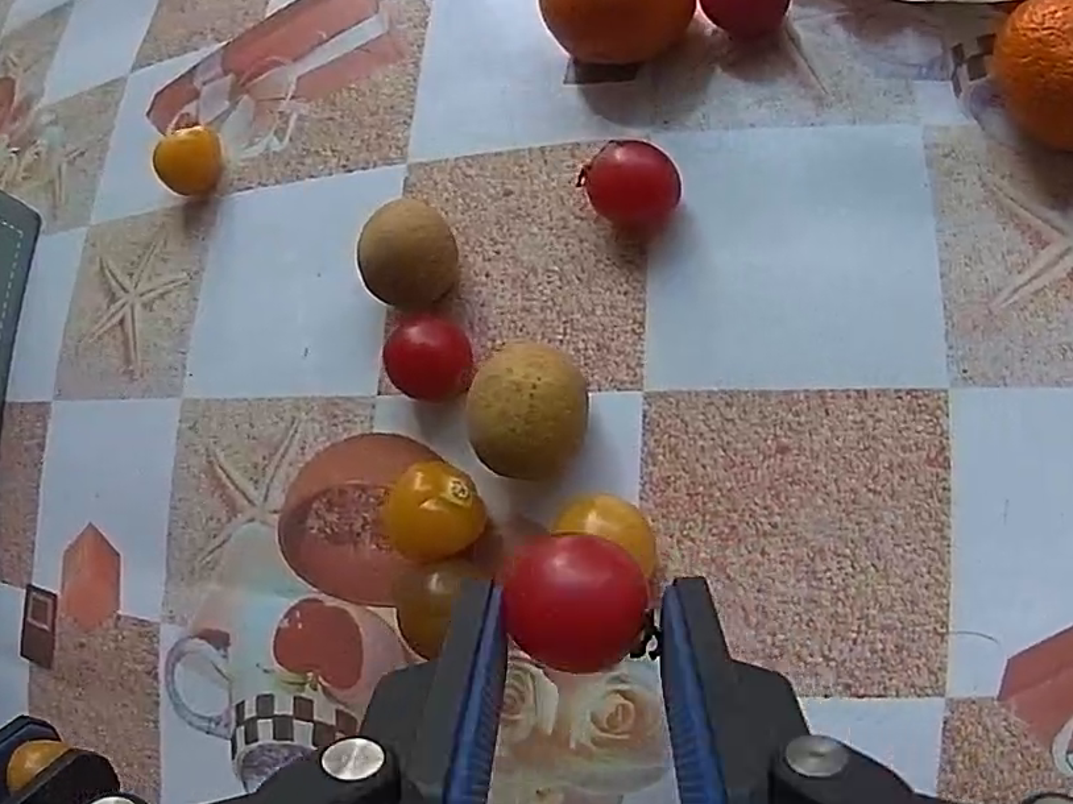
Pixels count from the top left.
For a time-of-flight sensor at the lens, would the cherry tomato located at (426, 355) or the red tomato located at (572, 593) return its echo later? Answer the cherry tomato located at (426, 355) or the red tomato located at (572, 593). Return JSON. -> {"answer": "the cherry tomato"}
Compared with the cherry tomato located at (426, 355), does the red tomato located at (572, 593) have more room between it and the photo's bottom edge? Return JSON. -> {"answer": "no"}
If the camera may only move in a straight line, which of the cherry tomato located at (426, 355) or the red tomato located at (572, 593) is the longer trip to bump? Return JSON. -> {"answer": "the cherry tomato"}
